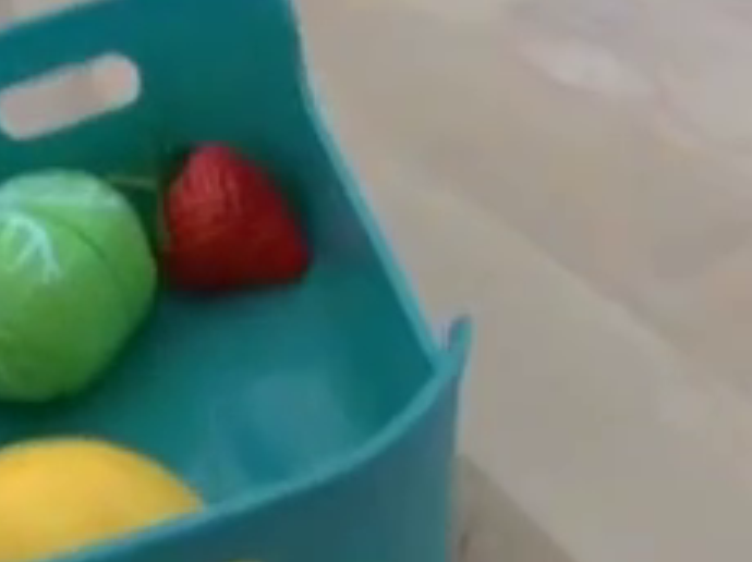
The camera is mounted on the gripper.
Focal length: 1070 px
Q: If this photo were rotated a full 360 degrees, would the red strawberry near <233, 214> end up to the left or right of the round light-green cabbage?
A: right
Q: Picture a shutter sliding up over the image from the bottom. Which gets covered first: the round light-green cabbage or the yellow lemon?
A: the yellow lemon
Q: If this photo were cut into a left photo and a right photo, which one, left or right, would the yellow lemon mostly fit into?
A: left
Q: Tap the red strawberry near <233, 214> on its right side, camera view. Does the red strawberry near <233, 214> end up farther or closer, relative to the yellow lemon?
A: closer
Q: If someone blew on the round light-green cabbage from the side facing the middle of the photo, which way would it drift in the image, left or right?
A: left
